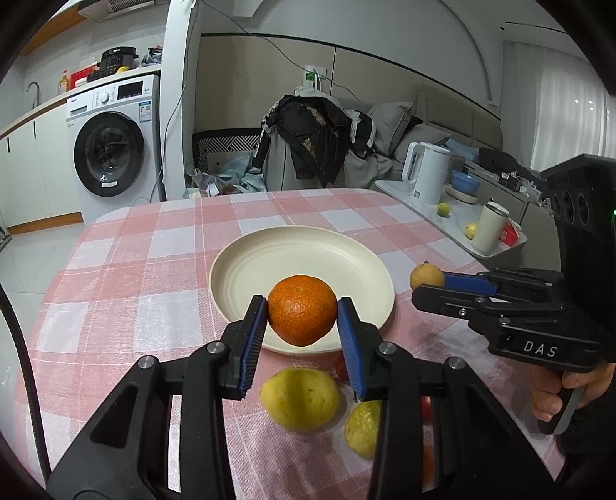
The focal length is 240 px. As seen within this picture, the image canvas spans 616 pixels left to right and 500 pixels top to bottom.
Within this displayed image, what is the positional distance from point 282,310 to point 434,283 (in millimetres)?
106

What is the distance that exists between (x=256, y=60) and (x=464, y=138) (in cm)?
222.5

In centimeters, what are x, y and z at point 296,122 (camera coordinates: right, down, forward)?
(-2.1, -52.8, 97.1)

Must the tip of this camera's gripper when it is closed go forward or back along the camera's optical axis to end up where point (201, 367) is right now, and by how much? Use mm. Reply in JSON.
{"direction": "back", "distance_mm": 69}

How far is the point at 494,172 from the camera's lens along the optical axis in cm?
141.5

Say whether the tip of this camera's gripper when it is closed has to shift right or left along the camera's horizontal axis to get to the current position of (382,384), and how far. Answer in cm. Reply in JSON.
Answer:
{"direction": "right", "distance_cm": 2.5}

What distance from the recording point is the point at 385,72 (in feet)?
5.046

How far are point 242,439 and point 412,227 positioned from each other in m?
0.429

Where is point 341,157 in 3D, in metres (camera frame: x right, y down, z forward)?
(0.197, -0.411, 1.111)

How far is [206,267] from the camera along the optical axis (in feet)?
0.907

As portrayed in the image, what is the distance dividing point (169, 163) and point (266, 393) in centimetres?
128.3

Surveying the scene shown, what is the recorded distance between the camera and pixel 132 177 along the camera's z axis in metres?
0.972

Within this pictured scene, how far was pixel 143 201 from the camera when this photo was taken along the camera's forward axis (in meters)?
1.080

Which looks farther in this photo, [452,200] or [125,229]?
[452,200]

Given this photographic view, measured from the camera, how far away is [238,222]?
378mm

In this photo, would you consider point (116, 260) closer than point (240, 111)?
Yes

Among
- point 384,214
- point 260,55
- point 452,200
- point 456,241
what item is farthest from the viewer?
point 260,55

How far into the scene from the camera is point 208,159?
1.574 m

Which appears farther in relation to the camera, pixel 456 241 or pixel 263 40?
pixel 263 40

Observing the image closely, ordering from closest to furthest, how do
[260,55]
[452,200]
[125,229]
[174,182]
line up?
[125,229]
[452,200]
[174,182]
[260,55]

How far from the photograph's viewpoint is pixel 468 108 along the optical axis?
1.835 m

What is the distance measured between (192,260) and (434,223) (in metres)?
0.677

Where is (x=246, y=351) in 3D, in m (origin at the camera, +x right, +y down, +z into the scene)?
(-0.019, 0.038, 0.073)

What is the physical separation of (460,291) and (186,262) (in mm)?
292

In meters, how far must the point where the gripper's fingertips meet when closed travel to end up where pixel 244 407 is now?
0.103

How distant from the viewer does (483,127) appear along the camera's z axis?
201.5 cm

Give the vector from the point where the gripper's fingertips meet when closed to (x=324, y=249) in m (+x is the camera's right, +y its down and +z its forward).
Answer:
(0.031, -0.023, 0.189)
